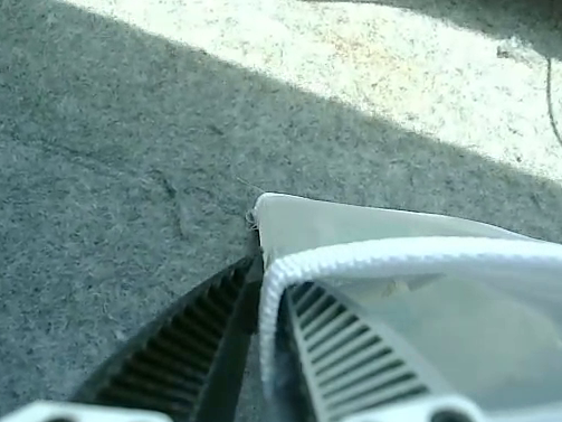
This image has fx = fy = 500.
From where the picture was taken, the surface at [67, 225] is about 29.1 cm away.
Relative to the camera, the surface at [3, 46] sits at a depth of 31.1 cm.
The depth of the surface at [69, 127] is 30.4 cm.
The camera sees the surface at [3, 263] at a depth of 28.3 cm.
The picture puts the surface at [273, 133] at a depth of 31.7 cm.
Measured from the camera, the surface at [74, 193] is 29.6 cm away.
